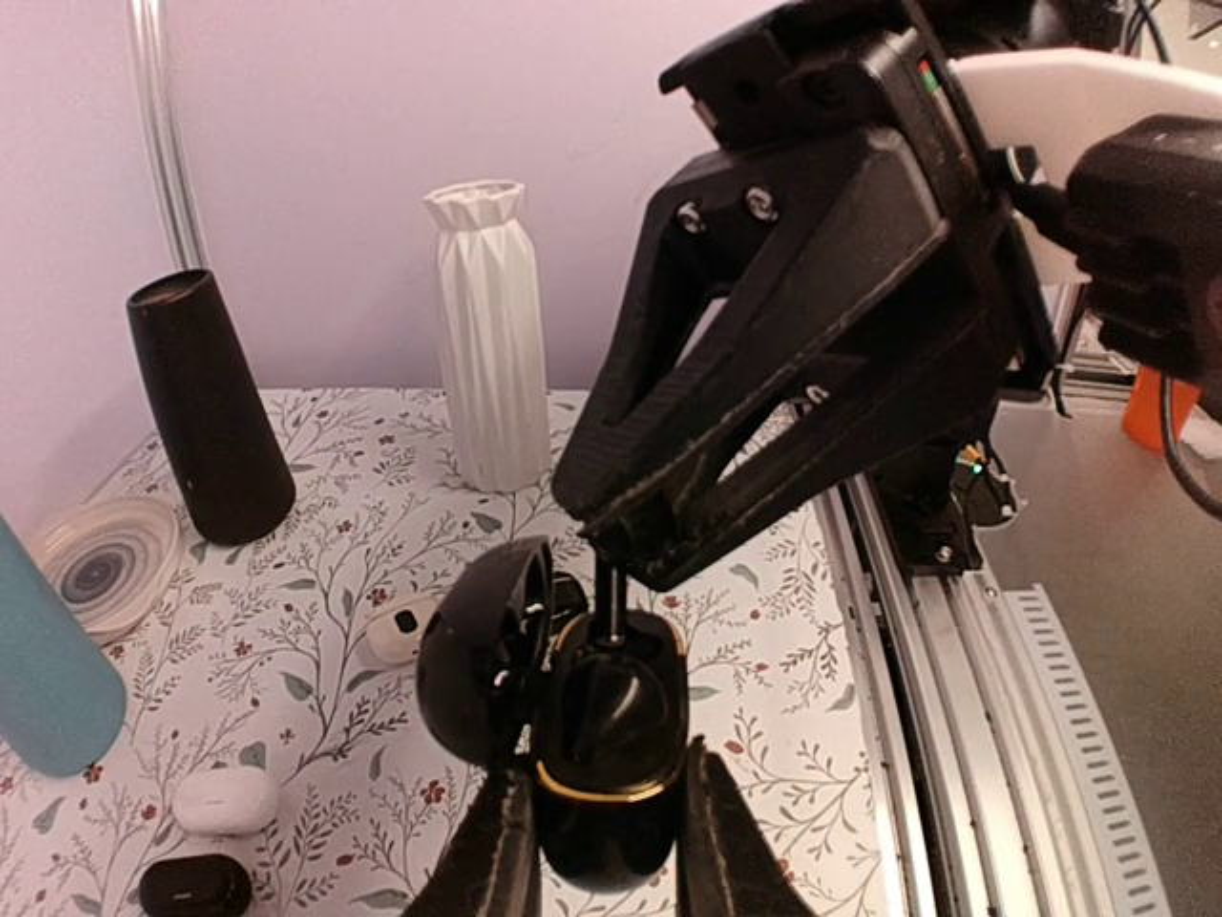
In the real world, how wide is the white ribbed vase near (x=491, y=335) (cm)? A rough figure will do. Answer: The white ribbed vase near (x=491, y=335): about 8 centimeters.
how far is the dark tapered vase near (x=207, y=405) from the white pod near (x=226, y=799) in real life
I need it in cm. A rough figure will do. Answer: approx 28 centimeters
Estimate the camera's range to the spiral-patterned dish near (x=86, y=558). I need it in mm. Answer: 444 millimeters from the camera.
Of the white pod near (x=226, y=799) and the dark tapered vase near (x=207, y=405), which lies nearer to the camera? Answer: Pretty sure it's the white pod.
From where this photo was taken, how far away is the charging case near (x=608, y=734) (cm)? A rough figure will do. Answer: The camera is 8 centimeters from the charging case near (x=608, y=734).
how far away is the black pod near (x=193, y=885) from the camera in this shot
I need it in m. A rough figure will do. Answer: Close to 0.23 meters.
